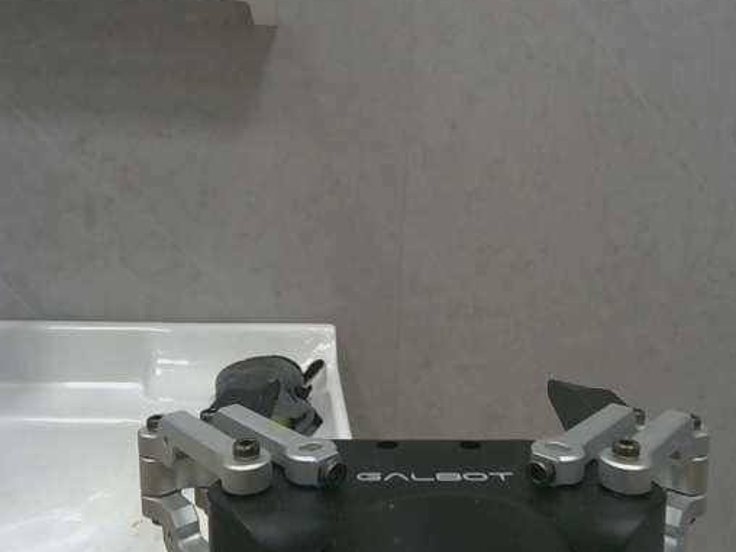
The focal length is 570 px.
Q: How far away from the viewer does the point at (300, 281) sit? Tell me briefly.
A: Looks like 28.7 inches.
Q: What is the Euclidean distance between the point at (0, 475) and the point at (220, 57)? Tell me briefly.
A: 19.9 inches or so.
Q: So how far away from us is the point at (0, 475) in this picture? Tell me briefly.
A: Somewhere near 22.7 inches.
Q: How far is the point at (116, 460) from the point at (136, 13)? Tell me briefly.
A: approx 19.5 inches
Q: Where along the depth axis is the point at (209, 96), counting from the camera? Tell me briefly.
A: Maybe 26.6 inches.
